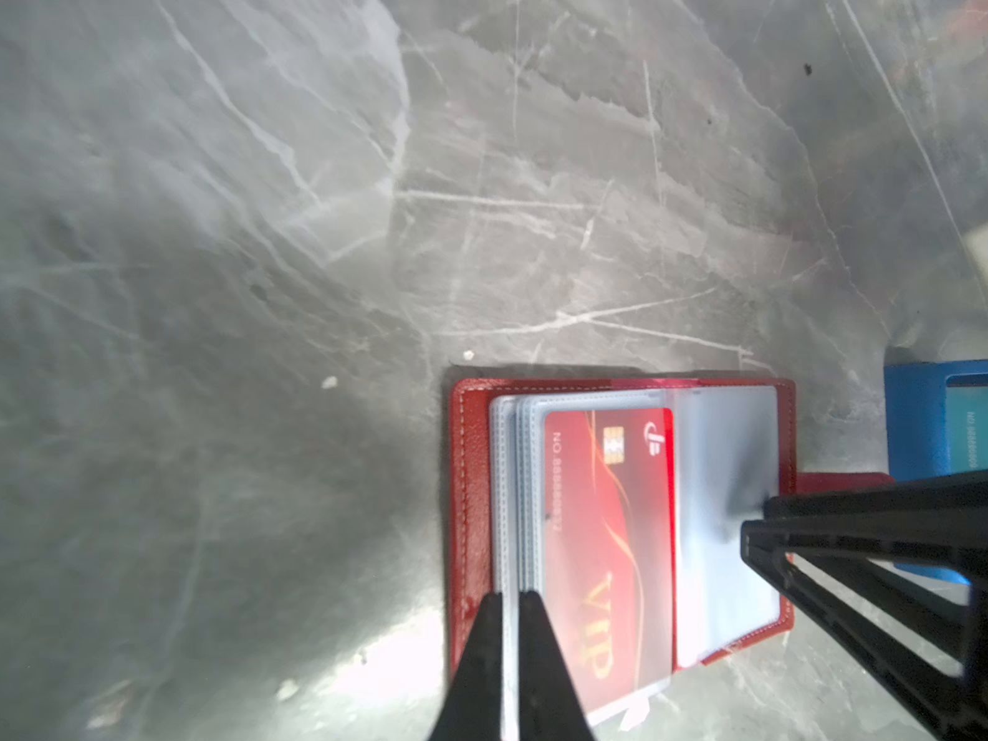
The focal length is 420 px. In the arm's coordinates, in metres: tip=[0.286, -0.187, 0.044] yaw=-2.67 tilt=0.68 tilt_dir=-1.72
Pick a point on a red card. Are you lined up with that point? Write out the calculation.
Red card: at (606, 556)
Spot straight below the gripper: (513, 617)
Error right in the image ~ 0.044 m
Error up in the image ~ 0.000 m
Image right, in the arm's axes = (cos(yaw), sin(yaw)) = (cos(-2.67), sin(-2.67)) = (-0.891, -0.454)
Image up, in the arm's axes = (-sin(yaw), cos(yaw)) = (0.454, -0.891)
Move = error right * image right + error up * image up = 0.044 * (-0.891, -0.454) + 0.000 * (0.454, -0.891) = (-0.039, -0.020) m
Target = tip + move = (0.286, -0.187) + (-0.039, -0.020) = (0.247, -0.207) m
Distance to move = sqrt((-0.039)**2 + (-0.020)**2) = 0.044 m
Lined up (within 0.02 m)? 0.044 >= 0.02, so no
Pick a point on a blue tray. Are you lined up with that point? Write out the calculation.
Blue tray: at (914, 414)
Spot straight below the gripper: (513, 617)
Error right in the image ~ 0.239 m
Error up in the image ~ 0.041 m
Image right, in the arm's axes = (cos(yaw), sin(yaw)) = (cos(-2.67), sin(-2.67)) = (-0.891, -0.454)
Image up, in the arm's axes = (-sin(yaw), cos(yaw)) = (0.454, -0.891)
Move = error right * image right + error up * image up = 0.239 * (-0.891, -0.454) + 0.041 * (0.454, -0.891) = (-0.194, -0.145) m
Target = tip + move = (0.286, -0.187) + (-0.194, -0.145) = (0.092, -0.332) m
Distance to move = sqrt((-0.194)**2 + (-0.145)**2) = 0.242 m
Lined up (within 0.02 m)? 0.242 >= 0.02, so no
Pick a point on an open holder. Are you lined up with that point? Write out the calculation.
Open holder: at (467, 492)
Spot straight below the gripper: (513, 617)
Error right in the image ~ -0.001 m
Error up in the image ~ 0.022 m
Image right, in the arm's axes = (cos(yaw), sin(yaw)) = (cos(-2.67), sin(-2.67)) = (-0.891, -0.454)
Image up, in the arm's axes = (-sin(yaw), cos(yaw)) = (0.454, -0.891)
Move = error right * image right + error up * image up = -0.001 * (-0.891, -0.454) + 0.022 * (0.454, -0.891) = (0.011, -0.019) m
Target = tip + move = (0.286, -0.187) + (0.011, -0.019) = (0.297, -0.206) m
Distance to move = sqrt(0.011**2 + (-0.019)**2) = 0.022 m
Lined up (within 0.02 m)? 0.022 >= 0.02, so no
